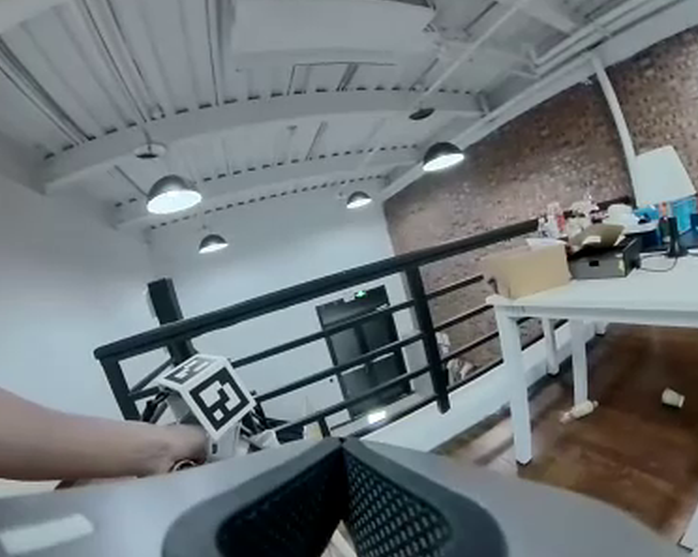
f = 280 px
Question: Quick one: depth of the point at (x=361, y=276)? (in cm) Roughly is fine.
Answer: ~129 centimeters

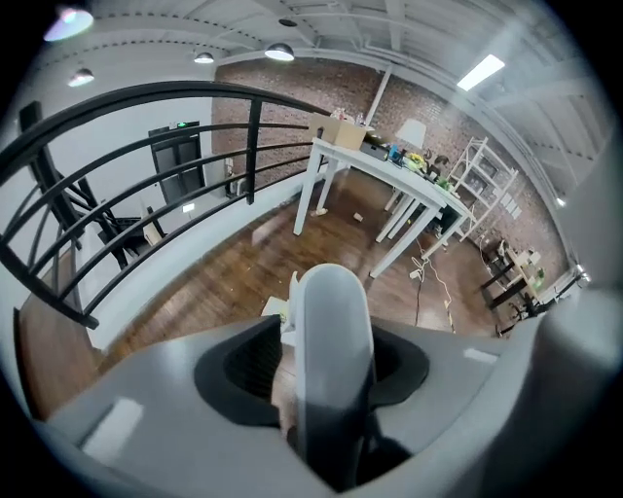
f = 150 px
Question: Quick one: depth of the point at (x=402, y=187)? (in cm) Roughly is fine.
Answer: ~69 centimeters

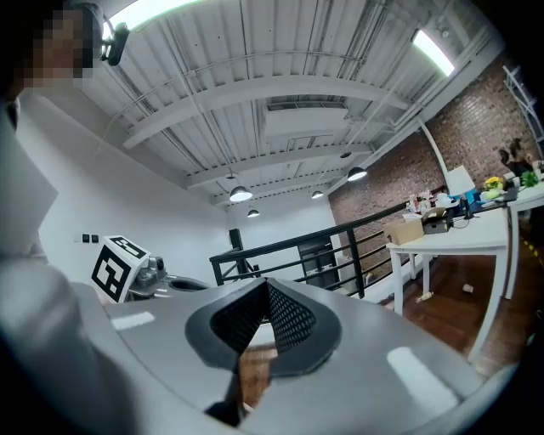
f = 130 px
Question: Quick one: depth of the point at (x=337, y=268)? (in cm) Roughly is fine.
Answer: ~119 centimeters

